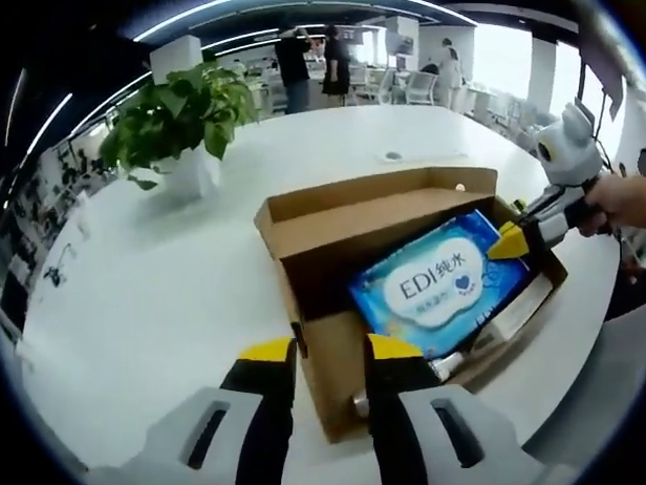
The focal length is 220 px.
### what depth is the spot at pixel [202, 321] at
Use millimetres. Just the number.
245

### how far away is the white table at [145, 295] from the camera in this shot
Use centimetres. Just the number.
27

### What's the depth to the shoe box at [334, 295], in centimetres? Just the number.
24

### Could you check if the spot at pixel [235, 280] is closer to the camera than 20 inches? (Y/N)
Y

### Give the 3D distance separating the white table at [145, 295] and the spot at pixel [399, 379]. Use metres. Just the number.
0.39

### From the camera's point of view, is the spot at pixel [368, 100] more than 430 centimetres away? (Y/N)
N

